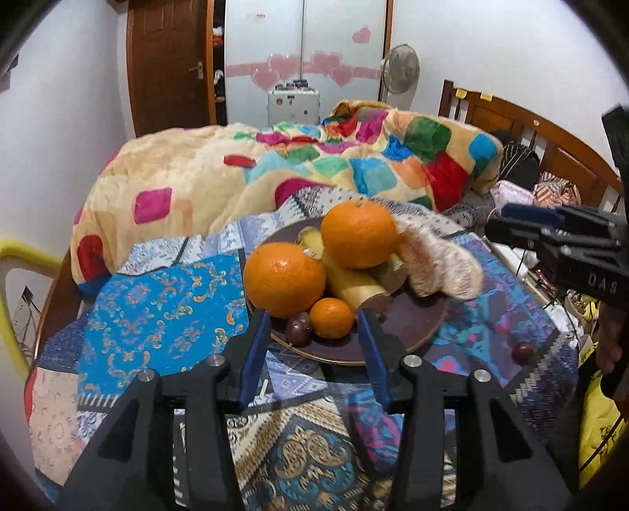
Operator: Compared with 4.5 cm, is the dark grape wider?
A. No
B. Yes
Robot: A
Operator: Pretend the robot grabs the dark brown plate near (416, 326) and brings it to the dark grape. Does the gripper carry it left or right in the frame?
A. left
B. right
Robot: A
